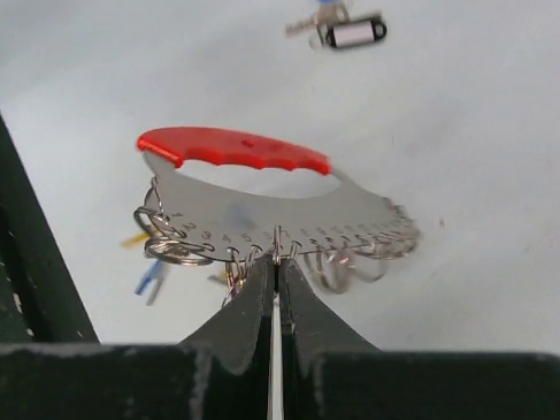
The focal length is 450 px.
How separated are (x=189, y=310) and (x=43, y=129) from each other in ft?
0.65

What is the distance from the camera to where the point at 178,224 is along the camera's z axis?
151mm

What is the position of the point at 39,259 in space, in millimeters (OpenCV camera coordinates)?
(-186, 38, 344)

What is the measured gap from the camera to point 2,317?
324 mm

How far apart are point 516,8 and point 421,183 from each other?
0.16 metres

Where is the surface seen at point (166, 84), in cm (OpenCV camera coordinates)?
(-9.2, -10.2, 36.6)

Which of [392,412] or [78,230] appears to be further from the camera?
[78,230]

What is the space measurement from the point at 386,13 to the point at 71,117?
0.883 ft

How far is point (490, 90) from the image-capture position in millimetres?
331

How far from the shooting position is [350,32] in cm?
35.7

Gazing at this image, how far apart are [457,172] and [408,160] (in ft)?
0.11

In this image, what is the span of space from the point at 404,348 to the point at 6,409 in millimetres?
284

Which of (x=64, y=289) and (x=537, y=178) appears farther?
(x=64, y=289)

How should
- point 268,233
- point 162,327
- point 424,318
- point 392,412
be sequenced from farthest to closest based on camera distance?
point 162,327
point 424,318
point 268,233
point 392,412

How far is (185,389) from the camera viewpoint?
3.3 cm

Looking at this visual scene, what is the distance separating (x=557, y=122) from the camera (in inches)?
12.51

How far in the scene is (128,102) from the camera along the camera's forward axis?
0.36 meters

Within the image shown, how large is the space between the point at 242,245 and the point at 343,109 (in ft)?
0.71

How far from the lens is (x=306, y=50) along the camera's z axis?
1.179ft

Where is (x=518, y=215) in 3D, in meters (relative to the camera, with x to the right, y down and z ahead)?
(0.161, 0.004, 0.302)

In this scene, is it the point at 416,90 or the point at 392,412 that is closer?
the point at 392,412

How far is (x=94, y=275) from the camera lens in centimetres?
32.8

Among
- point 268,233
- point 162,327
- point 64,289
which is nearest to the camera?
point 268,233
